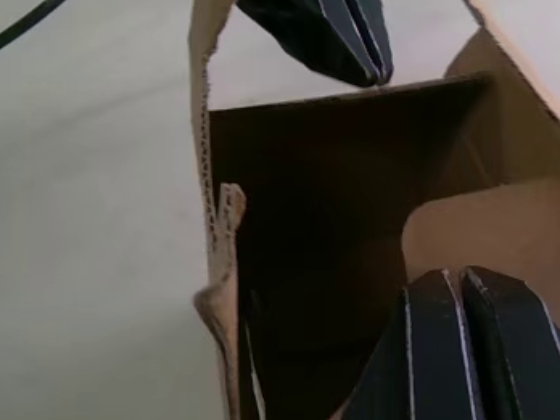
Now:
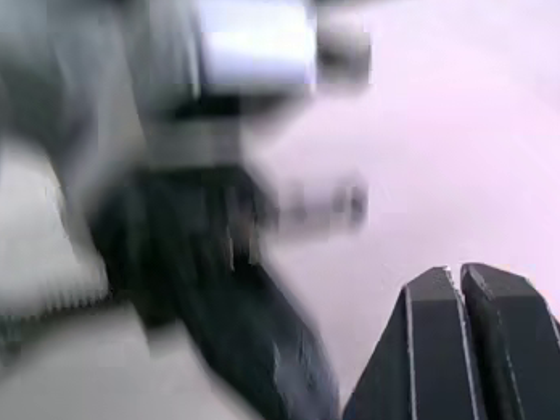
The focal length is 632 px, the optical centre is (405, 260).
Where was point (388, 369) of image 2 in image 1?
on the gripper
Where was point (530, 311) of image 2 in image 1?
on the gripper
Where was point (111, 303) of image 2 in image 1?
moved
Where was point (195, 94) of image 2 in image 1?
out of view
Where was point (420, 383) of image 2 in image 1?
on the gripper
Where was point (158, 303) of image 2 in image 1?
moved
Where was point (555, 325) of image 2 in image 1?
on the gripper
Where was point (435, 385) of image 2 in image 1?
on the gripper
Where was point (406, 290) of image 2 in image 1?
on the gripper
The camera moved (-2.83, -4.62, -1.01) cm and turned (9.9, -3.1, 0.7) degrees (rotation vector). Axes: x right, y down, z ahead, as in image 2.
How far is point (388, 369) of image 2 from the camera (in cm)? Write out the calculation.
Same point in image 1: it moves with the camera, so can't triangulate
Depth ≈ 7.0 cm
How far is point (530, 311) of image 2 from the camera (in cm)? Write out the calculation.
Same point in image 1: it moves with the camera, so can't triangulate
Depth ≈ 7.6 cm
